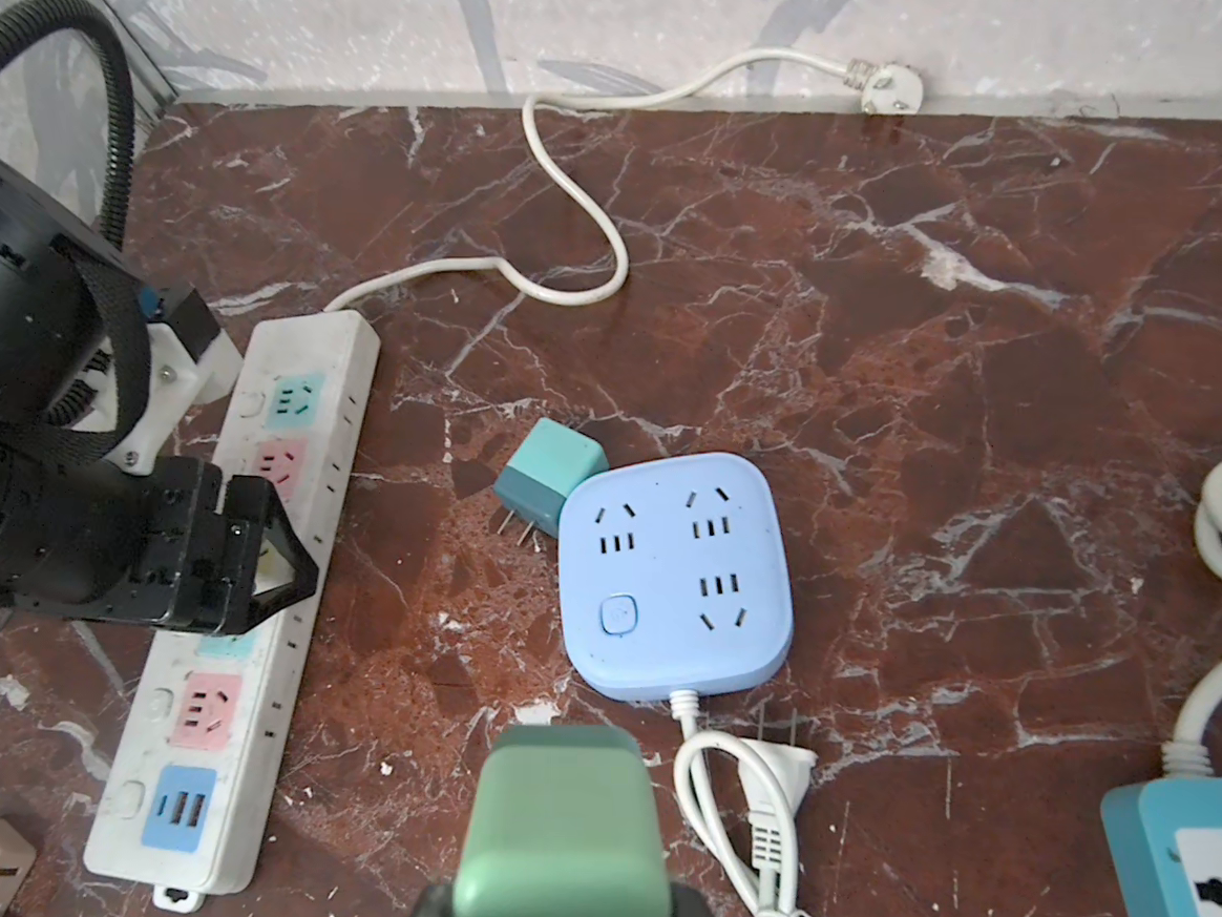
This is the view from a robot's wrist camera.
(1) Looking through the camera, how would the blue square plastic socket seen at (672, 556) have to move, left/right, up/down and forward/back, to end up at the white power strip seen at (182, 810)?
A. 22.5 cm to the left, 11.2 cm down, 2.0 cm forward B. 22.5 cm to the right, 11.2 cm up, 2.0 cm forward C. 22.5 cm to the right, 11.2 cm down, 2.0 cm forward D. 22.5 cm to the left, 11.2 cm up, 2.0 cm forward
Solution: A
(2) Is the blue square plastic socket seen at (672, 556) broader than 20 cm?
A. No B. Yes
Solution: A
